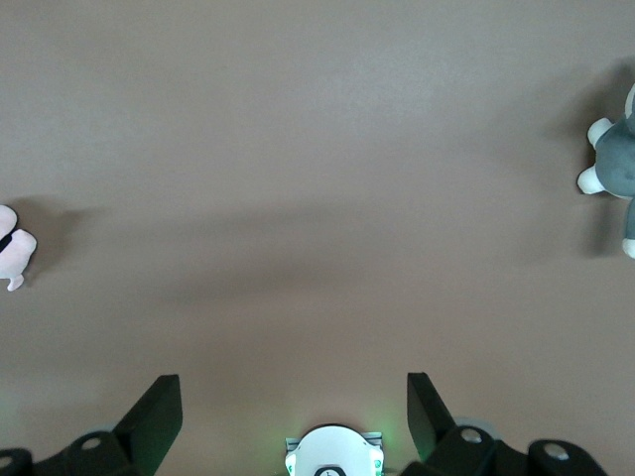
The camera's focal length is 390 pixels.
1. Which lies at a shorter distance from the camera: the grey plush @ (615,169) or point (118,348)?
The grey plush @ (615,169)
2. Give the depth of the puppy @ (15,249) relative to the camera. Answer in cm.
62.5 centimetres
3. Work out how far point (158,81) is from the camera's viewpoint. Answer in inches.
23.0 inches
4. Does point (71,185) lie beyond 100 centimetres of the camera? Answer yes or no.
No
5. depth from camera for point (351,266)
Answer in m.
0.643 metres
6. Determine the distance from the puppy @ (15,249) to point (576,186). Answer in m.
0.907 metres
